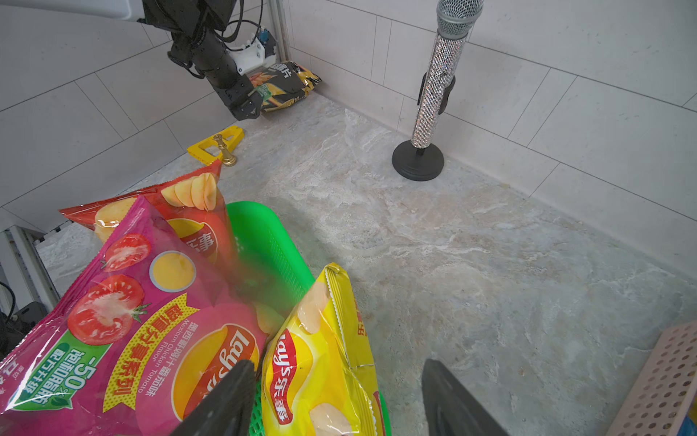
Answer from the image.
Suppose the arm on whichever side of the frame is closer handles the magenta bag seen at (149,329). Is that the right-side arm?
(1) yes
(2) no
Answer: 2
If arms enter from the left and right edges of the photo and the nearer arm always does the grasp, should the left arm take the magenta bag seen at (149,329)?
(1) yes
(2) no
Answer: 1
